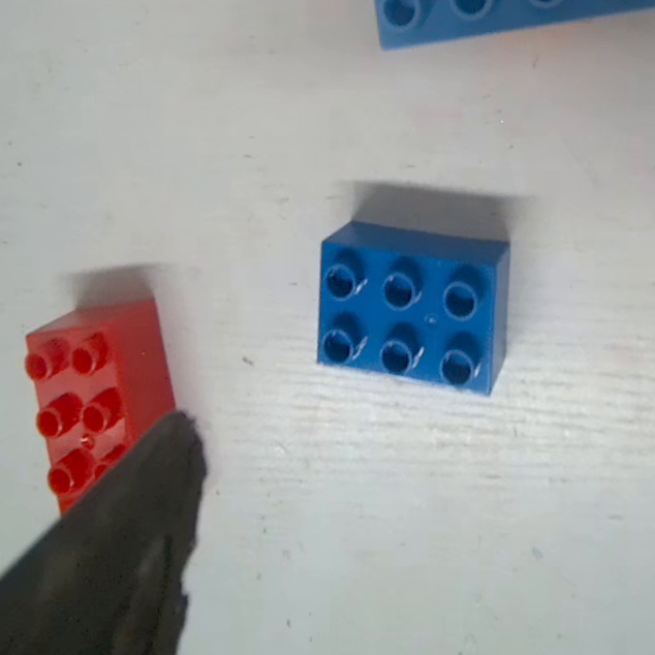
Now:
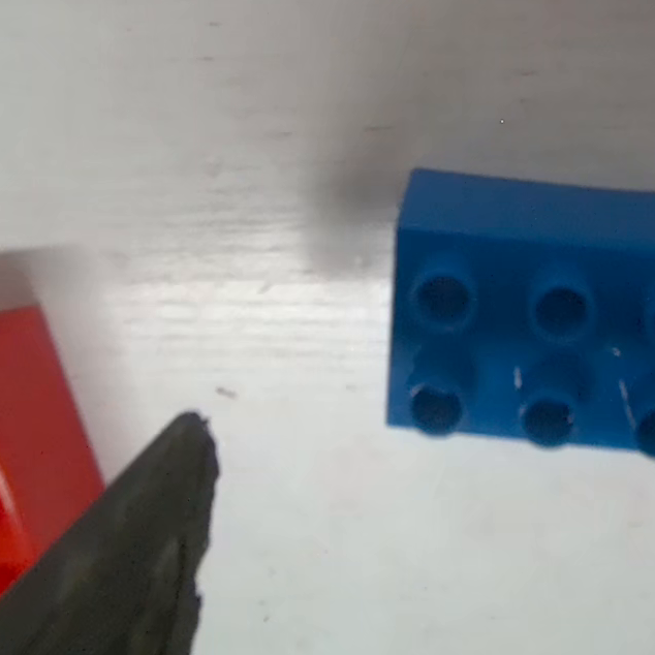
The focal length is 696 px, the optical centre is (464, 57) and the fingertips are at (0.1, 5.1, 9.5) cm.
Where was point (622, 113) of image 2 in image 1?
[461, 191]
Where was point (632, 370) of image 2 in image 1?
[439, 332]
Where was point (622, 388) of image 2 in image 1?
[435, 344]
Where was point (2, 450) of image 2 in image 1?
[125, 375]
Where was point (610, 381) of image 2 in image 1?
[428, 339]
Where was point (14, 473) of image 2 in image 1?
[129, 390]
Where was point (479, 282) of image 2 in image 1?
[357, 272]
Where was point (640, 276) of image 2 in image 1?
[437, 271]
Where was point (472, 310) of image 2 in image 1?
[354, 290]
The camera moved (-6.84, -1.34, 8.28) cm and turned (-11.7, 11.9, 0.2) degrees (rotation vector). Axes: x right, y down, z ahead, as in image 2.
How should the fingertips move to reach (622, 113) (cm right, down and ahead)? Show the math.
Same point in image 1: (461, 191)
Lens distortion: small
Without the rotation = (461, 191) rotated by (11.7, -11.9, -0.2) degrees = (315, 48)
Disparity in x = 315 - 622 = -307 px
Pixels from centre = 315 - 464 = -149 px
Depth = (focal length * move right - pixels from centre * move ahead) / disparity = (696 * (-6.84) - (-149) * 8.28) / (-307) = (-4760.64 - (-1233.72)) / (-307) = -3526.92 / (-307) = 11.5 cm
Right of the camera = (x - centre x) * depth / focal length = (622 - 464) * 11.5 / 696 = 2.6 cm
Down from the camera = (y - centre y) * depth / focal length = (113 - 57) * 11.5 / 696 = 0.9 cm
From the fingertips = (right, down, depth) - fingertips = (2.6, 0.9, 11.5) - (0.1, 5.1, 9.5) = (2.5, -4.2, 2.0) cm
Between the fingers? no
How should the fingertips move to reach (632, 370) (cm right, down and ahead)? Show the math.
Same point in image 1: (439, 332)
Lens distortion: small
Without the rotation = (439, 332) rotated by (11.7, -11.9, -0.2) degrees = (297, 183)
Disparity in x = 297 - 632 = -335 px
Pixels from centre = 297 - 464 = -167 px
Depth = (focal length * move right - pixels from centre * move ahead) / disparity = (696 * (-6.84) - (-167) * 8.28) / (-335) = (-4760.64 - (-1382.76)) / (-335) = -3377.88 / (-335) = 10.1 cm
Right of the camera ~ 2.4 cm
Down from the camera ~ 4.2 cm
From the fingertips = (right, down, depth) - fingertips = (2.4, 4.2, 10.1) - (0.1, 5.1, 9.5) = (2.3, -0.9, 0.6) cm
Between the fingers? maybe
